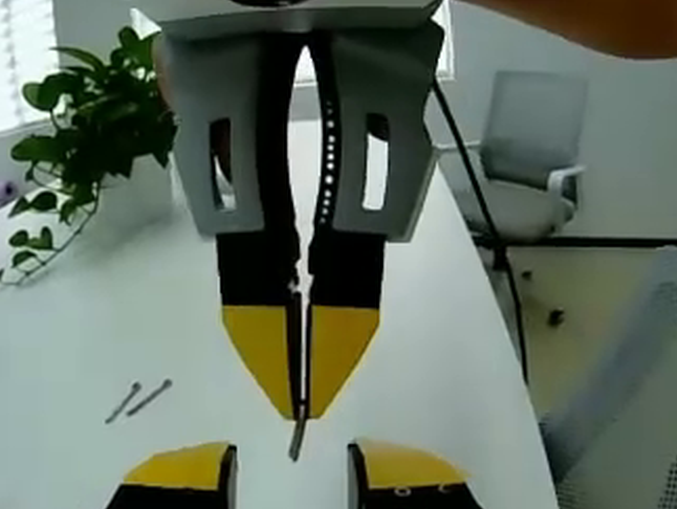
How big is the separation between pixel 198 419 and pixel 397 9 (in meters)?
0.32

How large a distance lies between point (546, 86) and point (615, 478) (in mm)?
1669

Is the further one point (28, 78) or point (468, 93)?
point (28, 78)

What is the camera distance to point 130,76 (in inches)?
26.13

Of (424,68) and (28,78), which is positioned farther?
(28,78)

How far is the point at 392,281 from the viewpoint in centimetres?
50.9

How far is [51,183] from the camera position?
594 mm

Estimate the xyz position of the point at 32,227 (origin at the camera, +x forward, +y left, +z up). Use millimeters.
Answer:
(783, 652, 58)

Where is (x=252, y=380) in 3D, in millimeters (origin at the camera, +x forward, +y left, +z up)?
(360, 71, -107)

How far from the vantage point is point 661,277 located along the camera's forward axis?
0.23 metres

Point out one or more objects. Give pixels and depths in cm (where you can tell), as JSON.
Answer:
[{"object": "tabletop", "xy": [110, 308], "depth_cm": 47.6}, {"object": "cotter pin", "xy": [300, 430]}]

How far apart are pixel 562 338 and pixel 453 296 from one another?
1326 mm

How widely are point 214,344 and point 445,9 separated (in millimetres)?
2094

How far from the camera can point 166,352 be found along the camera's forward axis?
399 millimetres

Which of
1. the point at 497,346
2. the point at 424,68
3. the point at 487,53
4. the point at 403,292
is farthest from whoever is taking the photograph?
the point at 487,53

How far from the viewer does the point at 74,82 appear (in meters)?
0.61

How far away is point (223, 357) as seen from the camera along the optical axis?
391mm

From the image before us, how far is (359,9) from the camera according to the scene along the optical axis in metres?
0.09
